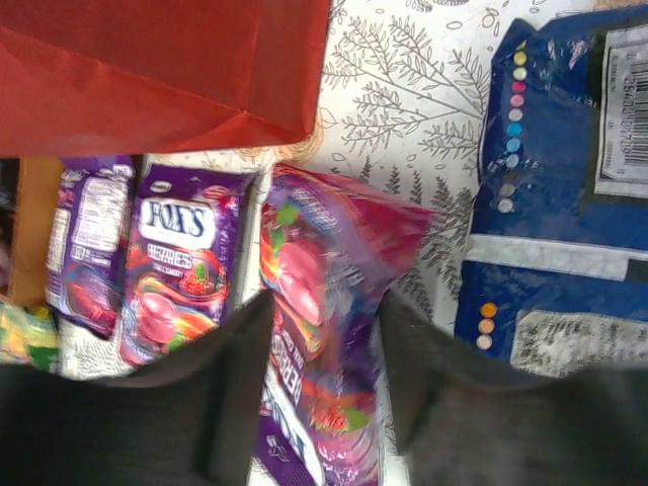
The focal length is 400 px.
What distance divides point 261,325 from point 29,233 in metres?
0.392

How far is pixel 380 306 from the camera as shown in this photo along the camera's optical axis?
0.473ft

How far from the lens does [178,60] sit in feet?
0.567

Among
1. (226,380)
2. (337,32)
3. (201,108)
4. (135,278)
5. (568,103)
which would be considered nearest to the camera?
(226,380)

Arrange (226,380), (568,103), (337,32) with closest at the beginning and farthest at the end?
(226,380) < (568,103) < (337,32)

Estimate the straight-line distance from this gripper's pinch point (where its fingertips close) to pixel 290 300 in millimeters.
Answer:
14

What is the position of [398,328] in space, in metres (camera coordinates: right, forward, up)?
(0.020, 0.112, -0.023)

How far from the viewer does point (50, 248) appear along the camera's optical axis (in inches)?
16.18

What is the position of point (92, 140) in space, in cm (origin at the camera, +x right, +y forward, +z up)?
(-12.5, 20.8, 5.7)

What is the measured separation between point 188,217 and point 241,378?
0.662 feet

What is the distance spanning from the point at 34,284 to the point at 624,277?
48.8 cm

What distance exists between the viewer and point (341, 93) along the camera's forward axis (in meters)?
0.235

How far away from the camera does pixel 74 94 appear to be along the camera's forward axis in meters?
0.160

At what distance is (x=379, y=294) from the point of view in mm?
145

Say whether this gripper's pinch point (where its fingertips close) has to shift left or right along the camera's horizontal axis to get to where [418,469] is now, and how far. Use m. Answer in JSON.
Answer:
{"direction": "right", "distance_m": 0.021}

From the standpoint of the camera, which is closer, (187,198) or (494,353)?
(494,353)

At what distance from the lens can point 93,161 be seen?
0.374 metres

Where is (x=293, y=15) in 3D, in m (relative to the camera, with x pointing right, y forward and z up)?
(-0.019, 0.220, 0.130)

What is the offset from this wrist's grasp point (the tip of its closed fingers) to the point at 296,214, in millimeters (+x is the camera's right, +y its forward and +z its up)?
(-12, 5, 32)

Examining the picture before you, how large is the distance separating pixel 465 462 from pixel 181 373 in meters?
0.051

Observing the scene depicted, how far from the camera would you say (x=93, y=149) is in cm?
22.7

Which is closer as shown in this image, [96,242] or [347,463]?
[347,463]

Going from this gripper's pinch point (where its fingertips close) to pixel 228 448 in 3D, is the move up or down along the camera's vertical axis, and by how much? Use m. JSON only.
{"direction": "down", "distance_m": 0.025}

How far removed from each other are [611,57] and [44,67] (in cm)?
21.0

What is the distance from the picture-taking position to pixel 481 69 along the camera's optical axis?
7.45 inches

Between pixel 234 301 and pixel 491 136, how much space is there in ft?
0.607

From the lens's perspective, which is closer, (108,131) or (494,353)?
(494,353)
